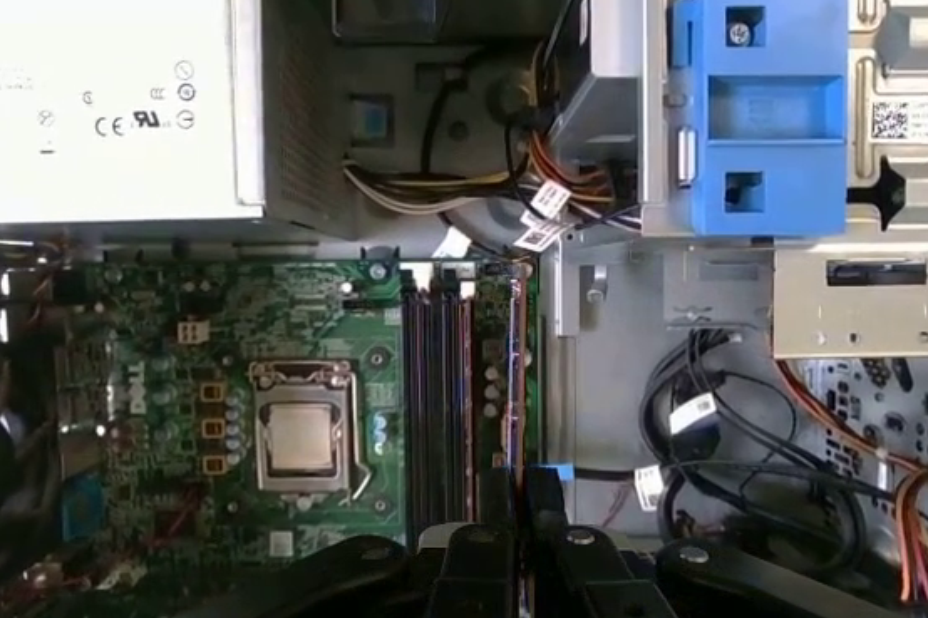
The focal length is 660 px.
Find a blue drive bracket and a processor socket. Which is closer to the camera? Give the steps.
Blue drive bracket: at (761, 32), depth ≈ 17.5 cm
Processor socket: at (307, 431), depth ≈ 32.9 cm
Depths: 17.5 < 32.9
Closer: blue drive bracket
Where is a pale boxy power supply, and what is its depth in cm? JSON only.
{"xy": [133, 79], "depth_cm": 18.3}
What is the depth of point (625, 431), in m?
0.352
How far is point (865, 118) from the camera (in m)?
0.183
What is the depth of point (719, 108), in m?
0.179
